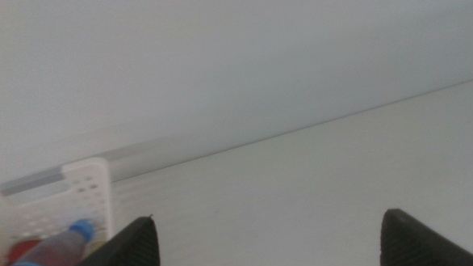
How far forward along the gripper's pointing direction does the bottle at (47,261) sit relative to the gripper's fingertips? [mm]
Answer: Roughly 239 millimeters.
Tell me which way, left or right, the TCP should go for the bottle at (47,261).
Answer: Left, judging by the image.
